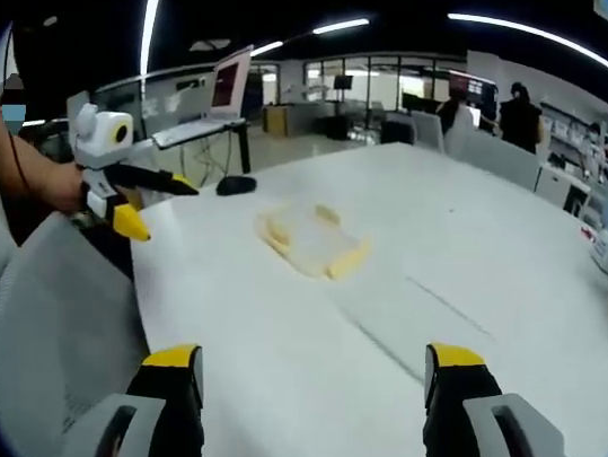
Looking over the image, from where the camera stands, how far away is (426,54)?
11.679 ft

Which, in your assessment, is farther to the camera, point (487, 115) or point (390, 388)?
point (487, 115)

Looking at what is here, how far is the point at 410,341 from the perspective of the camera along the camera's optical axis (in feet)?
0.71

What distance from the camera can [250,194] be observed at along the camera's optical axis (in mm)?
543

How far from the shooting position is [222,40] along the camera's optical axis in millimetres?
3630

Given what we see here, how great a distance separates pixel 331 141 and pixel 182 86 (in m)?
3.40

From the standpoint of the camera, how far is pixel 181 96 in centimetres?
398.8

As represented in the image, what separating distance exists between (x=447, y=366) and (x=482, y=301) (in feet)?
0.83

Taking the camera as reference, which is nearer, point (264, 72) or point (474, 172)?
point (474, 172)

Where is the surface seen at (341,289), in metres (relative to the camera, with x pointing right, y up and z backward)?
(0.046, -0.076, -0.288)

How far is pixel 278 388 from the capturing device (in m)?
0.18

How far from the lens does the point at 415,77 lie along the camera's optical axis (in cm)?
390.7

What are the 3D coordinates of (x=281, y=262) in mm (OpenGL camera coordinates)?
(-32, -48, -337)

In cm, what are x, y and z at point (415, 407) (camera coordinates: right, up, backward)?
(9.9, -16.0, -15.2)

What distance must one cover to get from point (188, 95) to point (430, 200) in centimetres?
521.3

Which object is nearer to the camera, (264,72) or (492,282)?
(492,282)

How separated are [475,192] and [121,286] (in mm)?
851

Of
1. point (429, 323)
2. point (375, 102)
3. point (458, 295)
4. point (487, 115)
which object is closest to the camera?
point (429, 323)

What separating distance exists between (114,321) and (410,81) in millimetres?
5554

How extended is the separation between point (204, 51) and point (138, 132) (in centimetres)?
225.0

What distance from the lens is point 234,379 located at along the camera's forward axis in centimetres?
18.7

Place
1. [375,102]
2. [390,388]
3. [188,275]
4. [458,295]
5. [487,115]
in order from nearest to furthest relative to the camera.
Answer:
1. [390,388]
2. [458,295]
3. [188,275]
4. [487,115]
5. [375,102]

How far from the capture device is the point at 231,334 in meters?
0.23
